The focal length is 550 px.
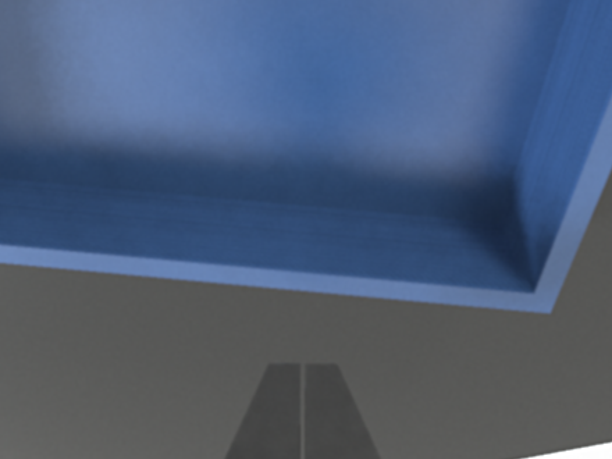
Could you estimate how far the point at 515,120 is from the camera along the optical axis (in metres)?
0.125

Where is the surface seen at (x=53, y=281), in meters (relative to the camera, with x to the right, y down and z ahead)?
(-0.074, 0.015, 0.160)

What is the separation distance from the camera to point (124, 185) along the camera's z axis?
13.8 cm

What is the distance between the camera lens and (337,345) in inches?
6.68

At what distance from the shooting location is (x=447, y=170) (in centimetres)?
13.3

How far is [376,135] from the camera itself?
128mm

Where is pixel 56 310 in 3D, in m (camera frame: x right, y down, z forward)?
(-0.076, 0.025, 0.166)

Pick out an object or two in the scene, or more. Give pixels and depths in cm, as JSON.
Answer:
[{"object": "tray", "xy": [253, 73], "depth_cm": 12.1}]

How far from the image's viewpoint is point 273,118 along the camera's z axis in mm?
127

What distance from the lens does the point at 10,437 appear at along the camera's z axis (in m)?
0.201

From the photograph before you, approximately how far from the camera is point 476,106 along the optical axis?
12.4 cm

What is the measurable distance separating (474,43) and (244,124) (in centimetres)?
5.3
